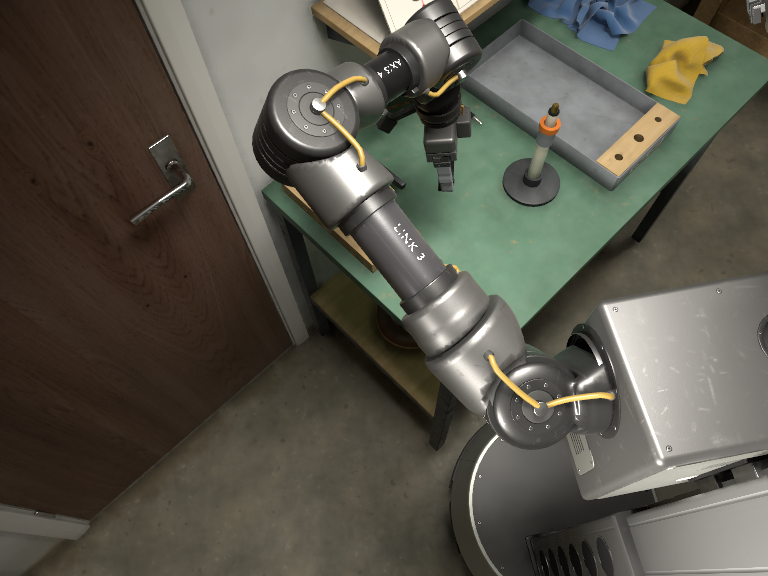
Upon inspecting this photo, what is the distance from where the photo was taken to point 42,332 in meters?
1.09

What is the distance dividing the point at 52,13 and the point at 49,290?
48.8cm

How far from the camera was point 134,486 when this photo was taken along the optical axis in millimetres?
1794

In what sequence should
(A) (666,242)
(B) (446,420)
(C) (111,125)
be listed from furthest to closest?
(A) (666,242), (B) (446,420), (C) (111,125)

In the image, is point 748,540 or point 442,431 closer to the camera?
point 748,540

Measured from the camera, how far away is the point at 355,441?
6.020 feet

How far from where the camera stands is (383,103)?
66.6 centimetres

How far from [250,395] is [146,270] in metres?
0.81

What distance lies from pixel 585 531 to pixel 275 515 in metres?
1.01

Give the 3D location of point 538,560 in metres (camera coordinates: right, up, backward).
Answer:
(0.366, -0.646, -1.414)

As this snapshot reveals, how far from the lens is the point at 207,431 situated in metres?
1.86

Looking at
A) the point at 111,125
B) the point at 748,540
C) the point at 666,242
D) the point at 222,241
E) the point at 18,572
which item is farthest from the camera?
the point at 666,242

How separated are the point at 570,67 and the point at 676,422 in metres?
1.07

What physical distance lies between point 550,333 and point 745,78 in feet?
3.00

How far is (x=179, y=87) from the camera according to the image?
0.95 metres

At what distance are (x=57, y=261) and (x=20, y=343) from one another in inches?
7.40

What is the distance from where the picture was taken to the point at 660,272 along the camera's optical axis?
6.760 ft

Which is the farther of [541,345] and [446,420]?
[541,345]

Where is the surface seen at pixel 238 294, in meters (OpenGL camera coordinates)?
(-0.368, -0.016, -1.510)

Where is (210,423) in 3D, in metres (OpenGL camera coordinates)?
(-0.545, -0.425, -1.872)

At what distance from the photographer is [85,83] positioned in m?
0.83

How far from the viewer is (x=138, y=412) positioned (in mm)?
1538
